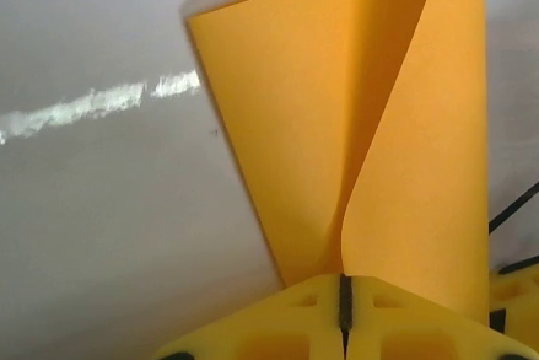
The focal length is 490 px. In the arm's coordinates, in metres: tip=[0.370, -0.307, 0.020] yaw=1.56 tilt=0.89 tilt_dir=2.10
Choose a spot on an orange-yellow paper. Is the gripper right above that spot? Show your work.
Orange-yellow paper: at (345, 74)
Spot straight below the gripper: (320, 290)
Gap right in the image ≈ 0.006 m
Gap up in the image ≈ 0.044 m
Image right, in the arm's axes = (cos(yaw), sin(yaw)) = (cos(1.56), sin(1.56)) = (0.011, 1.000)
Image up, in the arm's axes = (-sin(yaw), cos(yaw)) = (-1.000, 0.011)
Move = gap right × image right + gap up × image up = 0.006 × (0.011, 1.000) + 0.044 × (-1.000, 0.011) = (-0.044, 0.006) m
Goal = tip + move = (0.370, -0.307) + (-0.044, 0.006) = (0.326, -0.301) m
Length of the move = √((-0.044)² + 0.006²) = 0.044 m
Lined up (within 0.02 m)? 0.044 ≥ 0.02, so no
